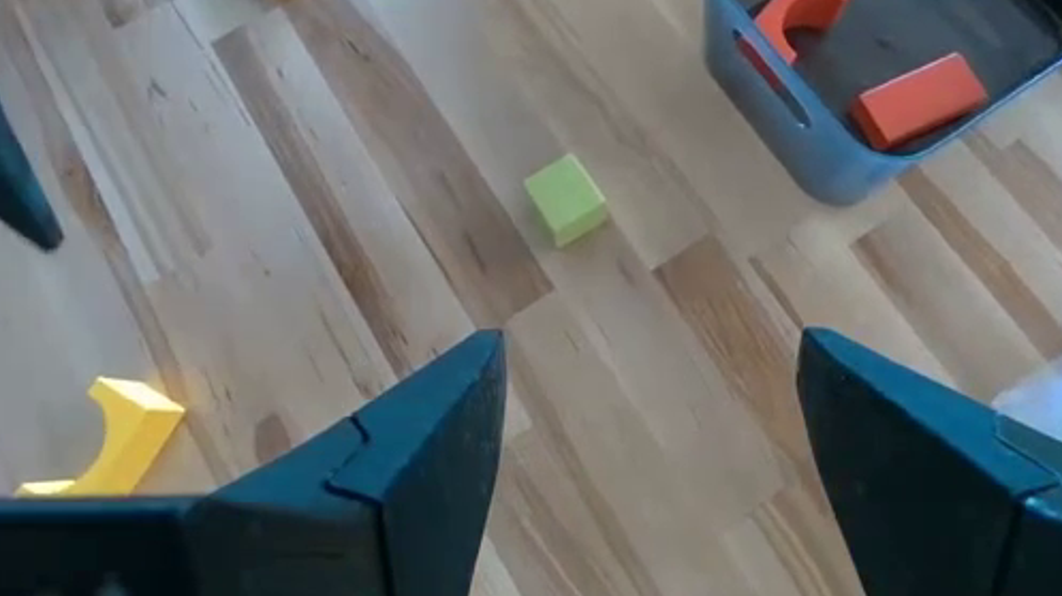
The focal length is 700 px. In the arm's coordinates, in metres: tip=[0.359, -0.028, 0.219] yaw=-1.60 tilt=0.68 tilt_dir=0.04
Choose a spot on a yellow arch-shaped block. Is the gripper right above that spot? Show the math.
Yellow arch-shaped block: at (142, 417)
Spot straight below the gripper: (647, 431)
Error right in the picture: about -0.224 m
Error up in the picture: about 0.003 m
Picture right, in the arm's axes = (cos(yaw), sin(yaw)) = (cos(-1.60), sin(-1.60)) = (-0.029, -1.000)
Picture up, in the arm's axes = (-sin(yaw), cos(yaw)) = (1.000, -0.029)
Move = error right * picture right + error up * picture up = -0.224 * (-0.029, -1.000) + 0.003 * (1.000, -0.029) = (0.009, 0.224) m
New position = tip + move = (0.359, -0.028) + (0.009, 0.224) = (0.368, 0.196) m
Length of the move = sqrt(0.009^2 + 0.224^2) = 0.224 m
Lined up (within 0.02 m)? 0.224 >= 0.02, so no
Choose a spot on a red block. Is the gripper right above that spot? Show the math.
Red block: at (902, 110)
Spot straight below the gripper: (647, 431)
Error right in the picture: about 0.136 m
Error up in the picture: about 0.159 m
Picture right, in the arm's axes = (cos(yaw), sin(yaw)) = (cos(-1.60), sin(-1.60)) = (-0.029, -1.000)
Picture up, in the arm's axes = (-sin(yaw), cos(yaw)) = (1.000, -0.029)
Move = error right * picture right + error up * picture up = 0.136 * (-0.029, -1.000) + 0.159 * (1.000, -0.029) = (0.155, -0.141) m
New position = tip + move = (0.359, -0.028) + (0.155, -0.141) = (0.514, -0.169) m
Length of the move = sqrt(0.155^2 + (-0.141)^2) = 0.210 m
Lined up (within 0.02 m)? 0.210 >= 0.02, so no
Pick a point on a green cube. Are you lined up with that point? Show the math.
Green cube: at (565, 193)
Spot straight below the gripper: (647, 431)
Error right in the picture: about -0.037 m
Error up in the picture: about 0.109 m
Picture right, in the arm's axes = (cos(yaw), sin(yaw)) = (cos(-1.60), sin(-1.60)) = (-0.029, -1.000)
Picture up, in the arm's axes = (-sin(yaw), cos(yaw)) = (1.000, -0.029)
Move = error right * picture right + error up * picture up = -0.037 * (-0.029, -1.000) + 0.109 * (1.000, -0.029) = (0.110, 0.034) m
New position = tip + move = (0.359, -0.028) + (0.110, 0.034) = (0.469, 0.006) m
Length of the move = sqrt(0.110^2 + 0.034^2) = 0.115 m
Lined up (within 0.02 m)? 0.115 >= 0.02, so no
